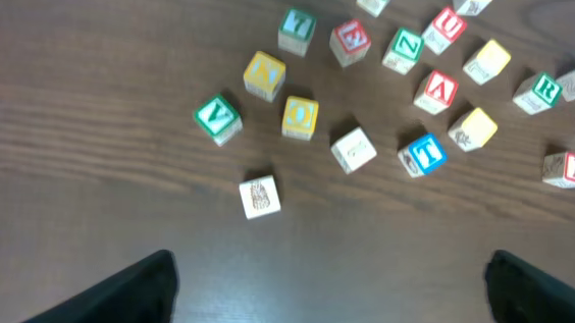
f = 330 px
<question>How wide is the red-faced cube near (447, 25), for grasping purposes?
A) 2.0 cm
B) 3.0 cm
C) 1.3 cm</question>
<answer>B</answer>
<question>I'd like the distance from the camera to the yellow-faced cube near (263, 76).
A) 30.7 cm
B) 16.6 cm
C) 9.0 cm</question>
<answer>A</answer>
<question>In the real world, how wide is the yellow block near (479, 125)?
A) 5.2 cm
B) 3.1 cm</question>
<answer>B</answer>
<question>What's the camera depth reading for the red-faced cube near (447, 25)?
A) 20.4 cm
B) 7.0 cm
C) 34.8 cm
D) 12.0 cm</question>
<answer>C</answer>
